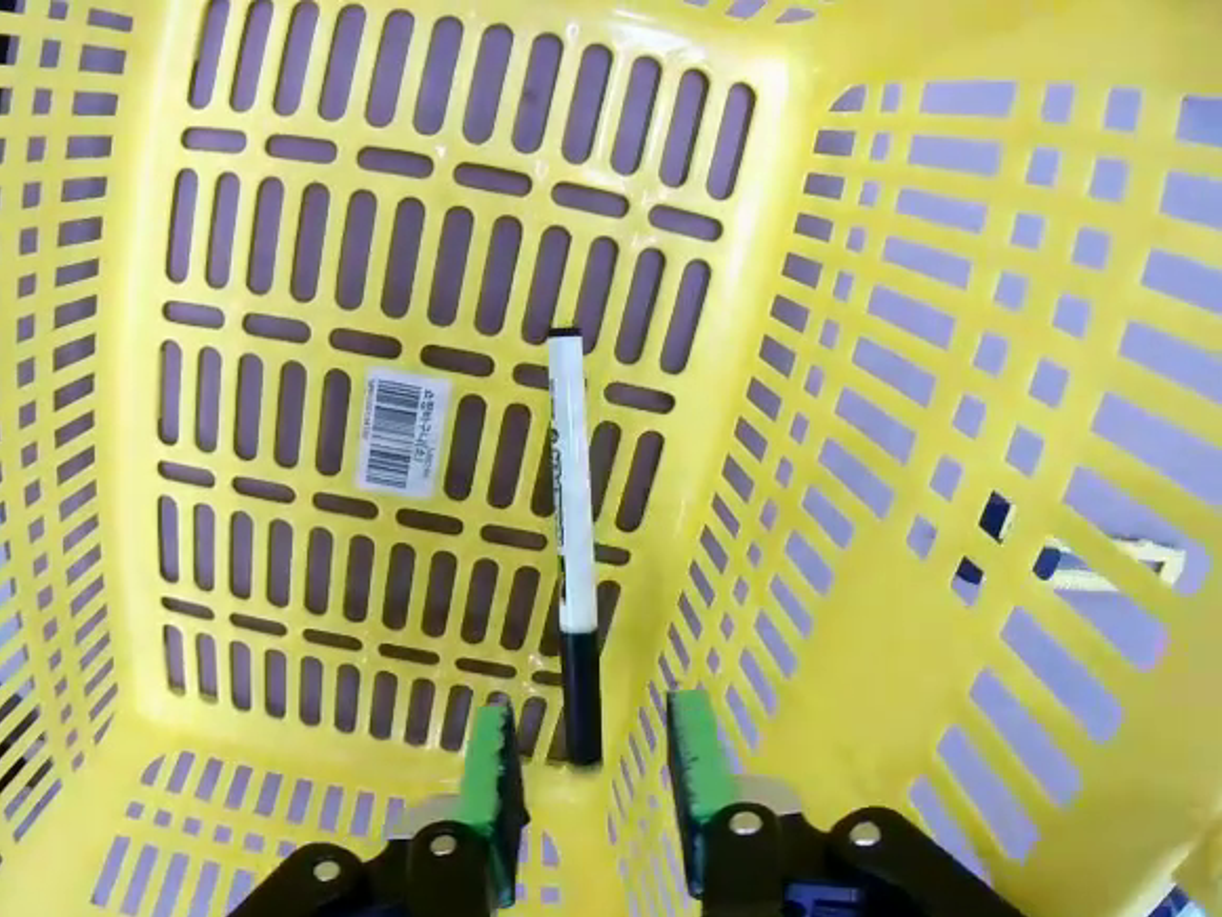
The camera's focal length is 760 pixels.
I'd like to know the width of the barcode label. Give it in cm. I'd say 2.4 centimeters.
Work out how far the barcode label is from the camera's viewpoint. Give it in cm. I'd estimate 22.8 centimeters.
